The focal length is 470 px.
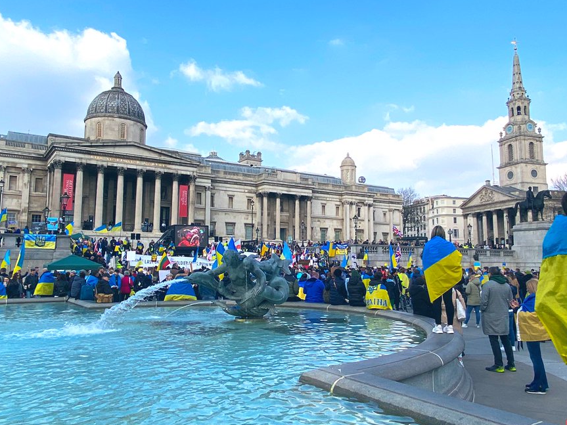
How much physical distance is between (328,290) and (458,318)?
821 cm

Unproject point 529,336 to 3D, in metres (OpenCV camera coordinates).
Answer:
(3.75, 1.90, 7.10)

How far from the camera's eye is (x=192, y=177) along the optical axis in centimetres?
6171

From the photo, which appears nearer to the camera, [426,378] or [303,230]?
[426,378]

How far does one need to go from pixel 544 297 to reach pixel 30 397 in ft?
19.9

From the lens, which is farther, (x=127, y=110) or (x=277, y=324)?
(x=127, y=110)

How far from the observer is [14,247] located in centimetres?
3038

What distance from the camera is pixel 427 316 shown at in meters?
12.5

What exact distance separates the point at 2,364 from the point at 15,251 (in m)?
24.9

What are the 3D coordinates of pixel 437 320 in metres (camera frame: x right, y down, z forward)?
(3.22, 2.26, 9.80)

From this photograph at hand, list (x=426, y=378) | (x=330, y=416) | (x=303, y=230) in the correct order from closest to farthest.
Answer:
(x=330, y=416) < (x=426, y=378) < (x=303, y=230)

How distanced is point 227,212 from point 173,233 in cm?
2895

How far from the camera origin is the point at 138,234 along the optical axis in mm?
48102

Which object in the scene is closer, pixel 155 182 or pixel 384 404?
pixel 384 404

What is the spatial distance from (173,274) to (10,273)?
44.3 feet

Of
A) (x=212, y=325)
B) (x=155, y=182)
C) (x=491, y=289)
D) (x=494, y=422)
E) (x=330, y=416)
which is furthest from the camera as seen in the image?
(x=155, y=182)

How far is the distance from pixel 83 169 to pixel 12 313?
4356 centimetres

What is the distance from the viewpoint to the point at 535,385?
7032mm

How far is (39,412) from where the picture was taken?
5.52 metres

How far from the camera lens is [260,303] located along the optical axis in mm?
13081

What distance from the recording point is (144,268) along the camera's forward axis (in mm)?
25887

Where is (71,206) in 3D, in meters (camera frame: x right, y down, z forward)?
(-22.93, -0.63, 52.23)

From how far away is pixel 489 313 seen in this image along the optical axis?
320 inches
